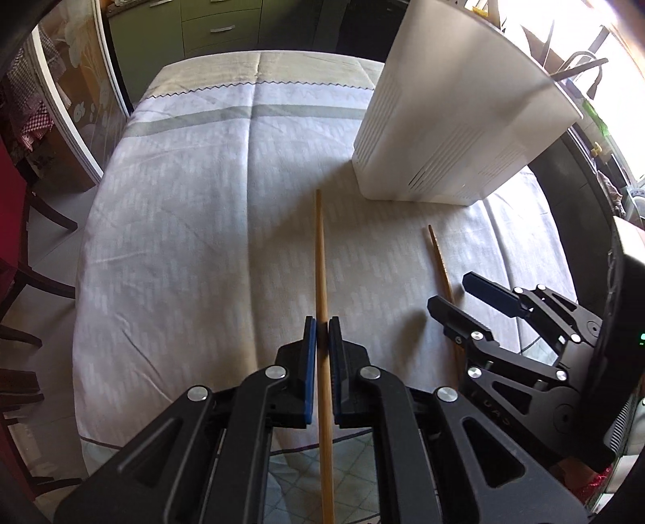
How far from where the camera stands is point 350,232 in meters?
0.180

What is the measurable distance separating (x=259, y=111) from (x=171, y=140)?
0.091 m

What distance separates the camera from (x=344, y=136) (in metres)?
0.215

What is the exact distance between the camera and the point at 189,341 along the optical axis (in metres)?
0.134

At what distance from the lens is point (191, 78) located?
216 millimetres

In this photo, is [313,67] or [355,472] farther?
[313,67]

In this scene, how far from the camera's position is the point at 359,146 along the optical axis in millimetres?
178

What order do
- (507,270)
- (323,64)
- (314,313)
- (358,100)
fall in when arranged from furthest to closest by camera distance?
(323,64) > (358,100) > (507,270) > (314,313)

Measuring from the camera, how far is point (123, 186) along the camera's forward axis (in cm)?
15.6

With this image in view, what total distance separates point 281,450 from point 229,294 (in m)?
0.106

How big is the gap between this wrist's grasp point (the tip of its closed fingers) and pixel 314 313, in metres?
0.025

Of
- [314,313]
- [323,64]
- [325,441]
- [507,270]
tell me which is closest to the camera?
[325,441]

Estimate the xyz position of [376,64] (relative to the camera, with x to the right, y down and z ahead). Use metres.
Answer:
(0.092, -0.327, 0.301)

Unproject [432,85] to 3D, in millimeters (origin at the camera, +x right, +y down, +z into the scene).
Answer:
(53, -86, 87)

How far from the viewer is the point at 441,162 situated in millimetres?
145

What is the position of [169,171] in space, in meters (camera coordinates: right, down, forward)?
(-0.126, -0.078, 0.169)

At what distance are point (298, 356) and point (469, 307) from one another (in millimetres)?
160

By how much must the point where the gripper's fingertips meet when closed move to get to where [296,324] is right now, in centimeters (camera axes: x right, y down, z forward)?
(-1.5, 0.2, 2.0)

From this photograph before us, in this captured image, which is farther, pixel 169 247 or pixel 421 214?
pixel 421 214

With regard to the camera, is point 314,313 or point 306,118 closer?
point 314,313

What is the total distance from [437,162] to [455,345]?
0.449 ft

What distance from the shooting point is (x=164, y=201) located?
160mm

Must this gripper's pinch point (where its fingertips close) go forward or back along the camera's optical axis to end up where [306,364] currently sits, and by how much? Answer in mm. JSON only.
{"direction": "back", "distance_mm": 45}

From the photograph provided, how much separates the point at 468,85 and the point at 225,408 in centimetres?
16.9

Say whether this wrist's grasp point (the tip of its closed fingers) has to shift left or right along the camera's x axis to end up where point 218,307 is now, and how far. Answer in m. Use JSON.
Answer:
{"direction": "left", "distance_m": 0.064}

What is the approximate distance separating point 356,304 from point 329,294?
0.019 metres

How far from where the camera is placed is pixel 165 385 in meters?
0.121
